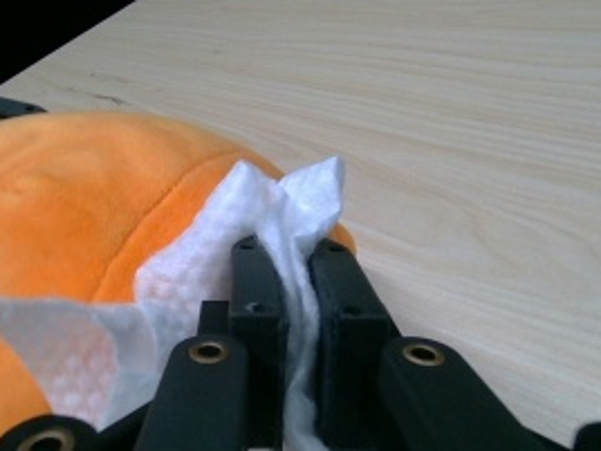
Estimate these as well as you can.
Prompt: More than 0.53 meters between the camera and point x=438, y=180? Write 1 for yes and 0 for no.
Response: 0

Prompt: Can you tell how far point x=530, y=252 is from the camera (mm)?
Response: About 182 millimeters.

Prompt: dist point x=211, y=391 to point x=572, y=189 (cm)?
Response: I'd say 18 centimeters.

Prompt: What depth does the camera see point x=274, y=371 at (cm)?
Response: It's 7 centimeters away.

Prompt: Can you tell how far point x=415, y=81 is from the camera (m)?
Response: It's roughly 0.28 meters from the lens.

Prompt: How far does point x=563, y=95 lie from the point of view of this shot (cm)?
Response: 24 centimeters.

